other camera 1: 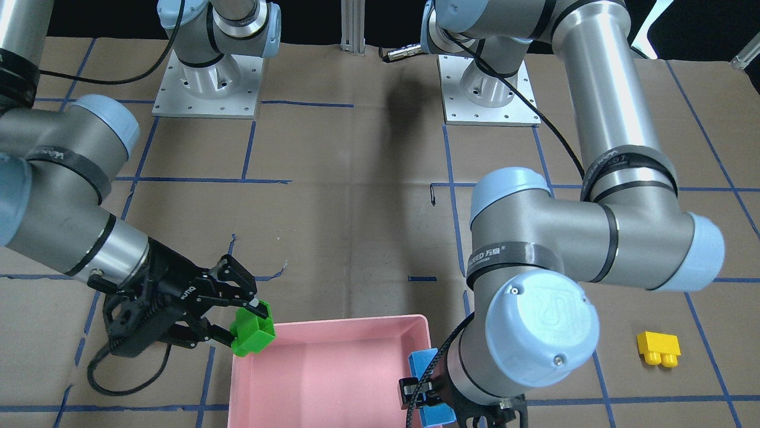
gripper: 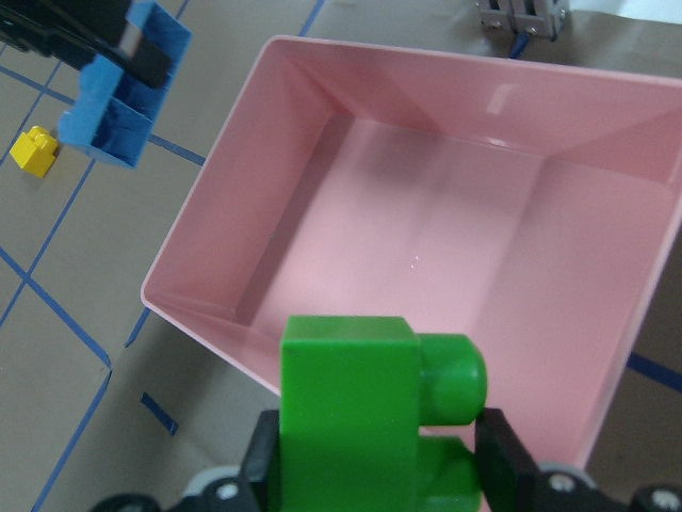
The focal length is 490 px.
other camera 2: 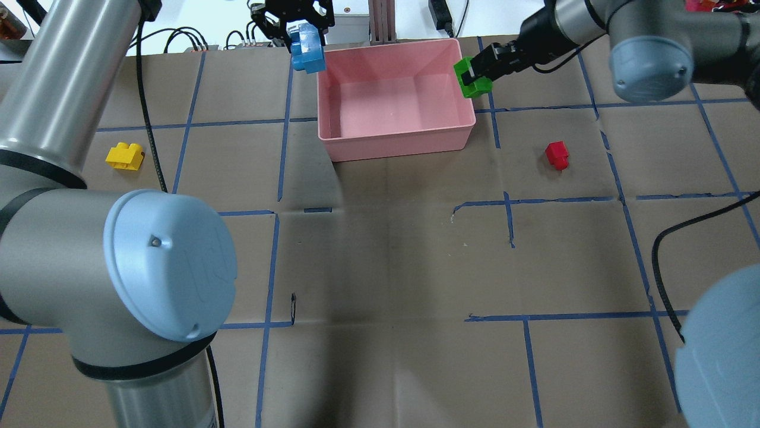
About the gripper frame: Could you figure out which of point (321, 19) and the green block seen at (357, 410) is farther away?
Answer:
point (321, 19)
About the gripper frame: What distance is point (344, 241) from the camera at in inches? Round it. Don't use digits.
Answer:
seventeen inches
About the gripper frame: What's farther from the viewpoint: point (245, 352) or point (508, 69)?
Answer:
point (245, 352)
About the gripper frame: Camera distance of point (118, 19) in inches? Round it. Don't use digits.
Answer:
ten inches
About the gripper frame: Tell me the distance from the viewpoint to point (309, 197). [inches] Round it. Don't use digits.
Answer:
nineteen inches
